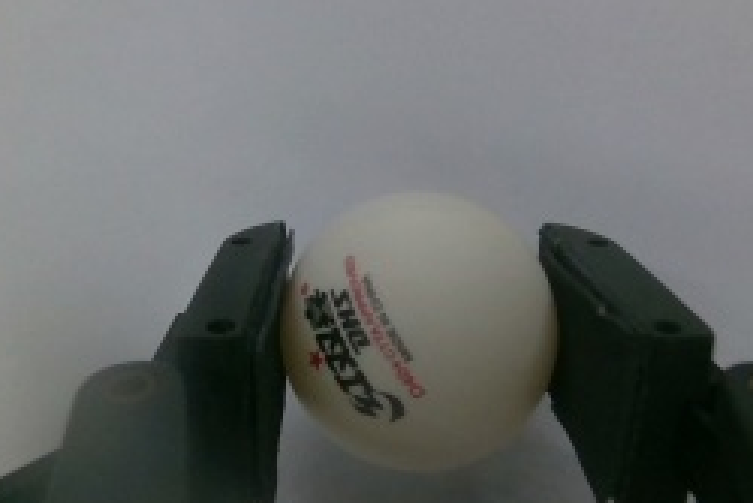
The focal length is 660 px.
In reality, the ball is 3.3 centimeters wide.
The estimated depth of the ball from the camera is 6.8 centimeters.
